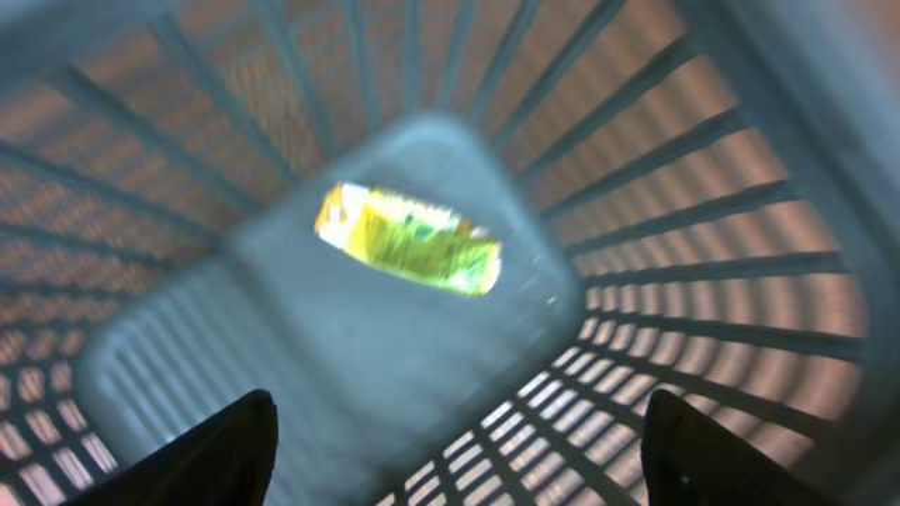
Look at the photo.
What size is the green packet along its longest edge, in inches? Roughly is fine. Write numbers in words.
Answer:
Six inches.
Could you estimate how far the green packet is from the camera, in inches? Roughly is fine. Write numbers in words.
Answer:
Fifteen inches.
